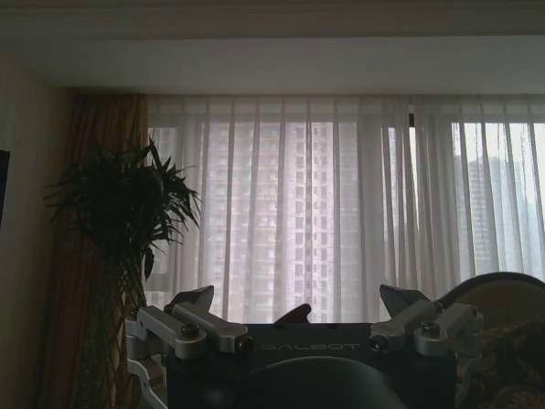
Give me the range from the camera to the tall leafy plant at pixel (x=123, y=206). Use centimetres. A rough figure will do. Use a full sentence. The camera is separated from the tall leafy plant at pixel (x=123, y=206) by 179cm.
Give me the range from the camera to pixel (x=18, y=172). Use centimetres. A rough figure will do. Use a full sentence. The camera is separated from pixel (x=18, y=172) by 214cm.
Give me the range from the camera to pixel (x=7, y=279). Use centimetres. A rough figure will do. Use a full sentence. The camera is separated from pixel (x=7, y=279) by 207cm.
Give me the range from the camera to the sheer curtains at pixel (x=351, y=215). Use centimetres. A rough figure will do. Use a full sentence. The camera is separated from the sheer curtains at pixel (x=351, y=215) by 254cm.
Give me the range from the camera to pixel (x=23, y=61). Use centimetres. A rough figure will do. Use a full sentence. The camera is separated from pixel (x=23, y=61) by 214cm.
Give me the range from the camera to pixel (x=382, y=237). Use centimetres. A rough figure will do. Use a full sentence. The camera is separated from pixel (x=382, y=237) by 250cm.
